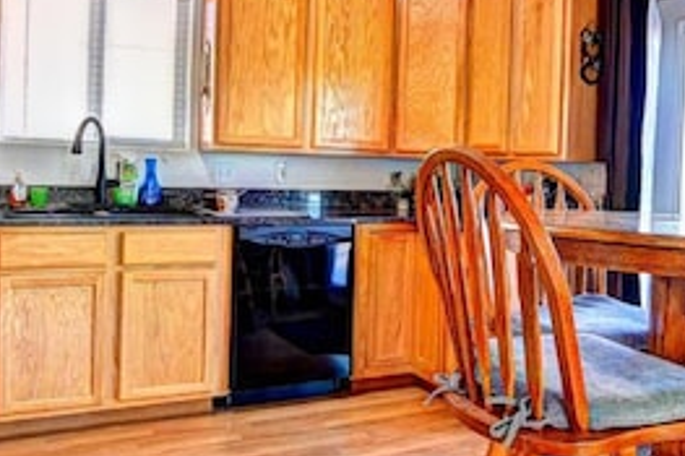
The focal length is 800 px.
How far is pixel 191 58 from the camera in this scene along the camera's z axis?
4066 mm

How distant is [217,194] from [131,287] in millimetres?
782

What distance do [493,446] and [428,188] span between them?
0.47m

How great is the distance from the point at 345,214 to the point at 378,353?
2.40ft

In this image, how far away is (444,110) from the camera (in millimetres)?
4183

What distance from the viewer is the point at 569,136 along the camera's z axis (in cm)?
351

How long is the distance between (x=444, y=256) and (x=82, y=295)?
229 centimetres

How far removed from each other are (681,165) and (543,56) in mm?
797

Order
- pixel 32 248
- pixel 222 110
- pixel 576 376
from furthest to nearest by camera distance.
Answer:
1. pixel 222 110
2. pixel 32 248
3. pixel 576 376

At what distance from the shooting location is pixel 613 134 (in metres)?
3.36

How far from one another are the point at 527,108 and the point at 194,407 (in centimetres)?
204

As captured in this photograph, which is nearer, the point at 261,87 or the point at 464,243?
the point at 464,243

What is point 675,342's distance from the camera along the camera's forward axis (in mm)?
1670

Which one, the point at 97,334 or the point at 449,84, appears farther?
the point at 449,84

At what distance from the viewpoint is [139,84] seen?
3978 millimetres

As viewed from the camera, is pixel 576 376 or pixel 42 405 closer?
pixel 576 376

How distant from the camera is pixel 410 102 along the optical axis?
13.7 feet

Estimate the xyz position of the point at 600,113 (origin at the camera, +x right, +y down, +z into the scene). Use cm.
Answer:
(117, -52, 350)

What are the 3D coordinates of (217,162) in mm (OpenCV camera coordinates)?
(-633, -346, 4185)

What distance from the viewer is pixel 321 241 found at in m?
3.74

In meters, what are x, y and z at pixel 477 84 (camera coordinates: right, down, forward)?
(0.71, -0.75, 4.07)

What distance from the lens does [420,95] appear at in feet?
13.7

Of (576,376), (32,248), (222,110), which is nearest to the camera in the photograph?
(576,376)
